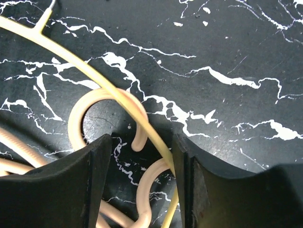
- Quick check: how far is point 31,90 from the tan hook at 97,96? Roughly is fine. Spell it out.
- Two inches
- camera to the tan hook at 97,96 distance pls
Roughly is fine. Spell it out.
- Six inches
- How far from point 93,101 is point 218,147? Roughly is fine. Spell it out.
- Five inches
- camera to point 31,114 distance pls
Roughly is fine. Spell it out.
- Six inches
